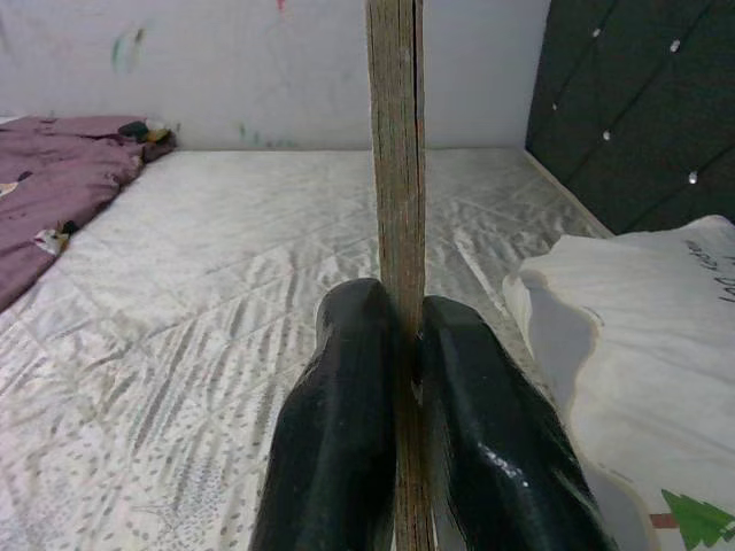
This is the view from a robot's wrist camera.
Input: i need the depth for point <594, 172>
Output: Around 100.7 cm.
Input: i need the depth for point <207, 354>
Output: Around 65.1 cm.
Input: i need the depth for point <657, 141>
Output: Around 80.8 cm.
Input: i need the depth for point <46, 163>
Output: Around 115.7 cm.
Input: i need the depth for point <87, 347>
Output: Around 65.9 cm.
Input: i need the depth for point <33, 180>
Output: Around 106.8 cm.
